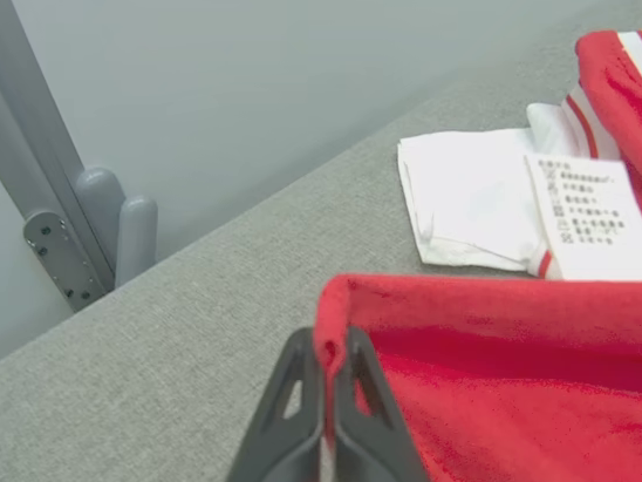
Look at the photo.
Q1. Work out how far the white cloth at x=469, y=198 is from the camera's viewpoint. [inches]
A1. Roughly 11.1 inches

